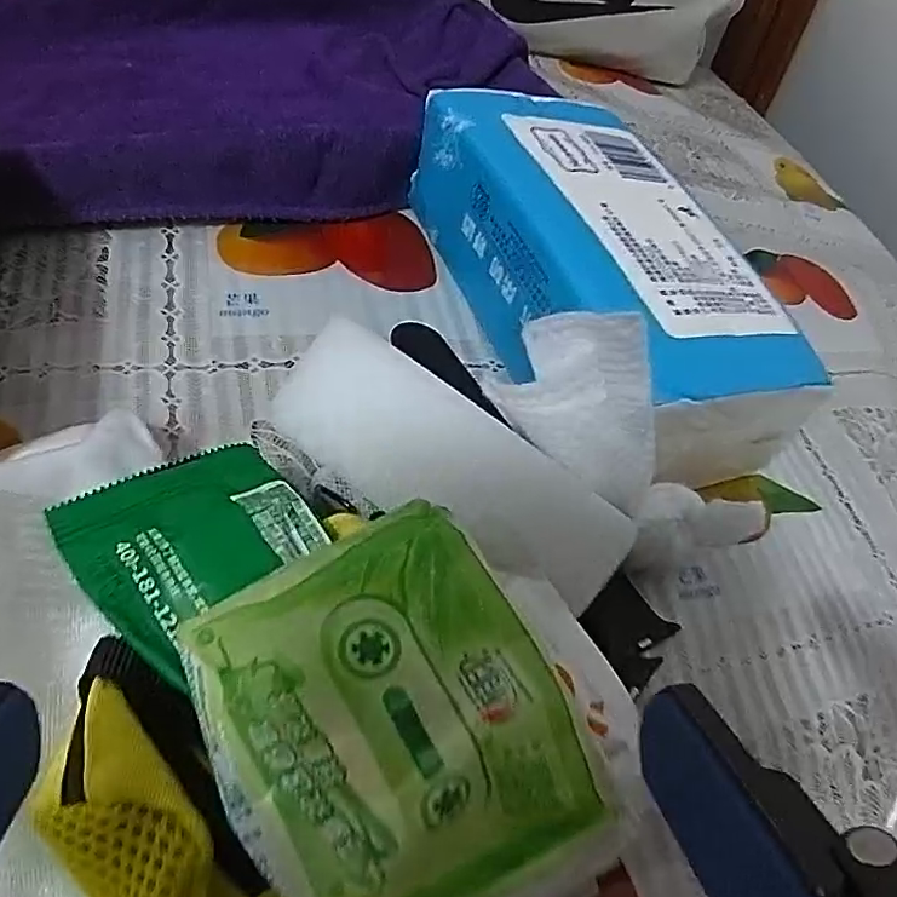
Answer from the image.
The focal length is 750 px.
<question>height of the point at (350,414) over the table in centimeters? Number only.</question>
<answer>5.5</answer>
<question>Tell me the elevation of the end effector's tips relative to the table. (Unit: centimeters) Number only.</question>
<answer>4.4</answer>
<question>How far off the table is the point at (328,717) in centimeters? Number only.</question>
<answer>5.6</answer>
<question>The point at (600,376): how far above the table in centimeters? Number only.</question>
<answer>6.1</answer>
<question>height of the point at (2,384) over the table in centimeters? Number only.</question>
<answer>0.0</answer>
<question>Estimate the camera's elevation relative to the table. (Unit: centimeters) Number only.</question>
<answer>16.9</answer>
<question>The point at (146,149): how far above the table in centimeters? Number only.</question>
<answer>3.6</answer>
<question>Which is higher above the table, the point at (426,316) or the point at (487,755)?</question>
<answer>point at (487,755)</answer>
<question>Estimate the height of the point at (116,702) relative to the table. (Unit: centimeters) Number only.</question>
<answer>3.1</answer>
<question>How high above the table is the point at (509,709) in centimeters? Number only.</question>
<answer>6.3</answer>
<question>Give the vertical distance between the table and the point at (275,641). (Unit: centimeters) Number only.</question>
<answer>5.8</answer>
